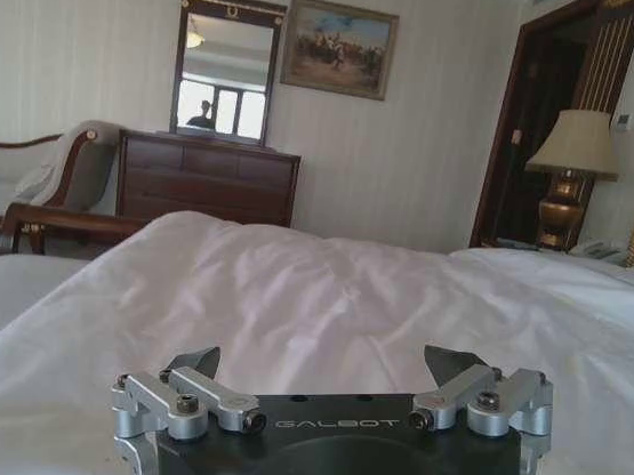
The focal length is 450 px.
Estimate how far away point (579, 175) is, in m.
2.315
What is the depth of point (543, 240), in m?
2.441
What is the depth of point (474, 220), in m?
3.689
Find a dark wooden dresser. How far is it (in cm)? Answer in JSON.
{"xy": [171, 172], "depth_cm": 289.8}
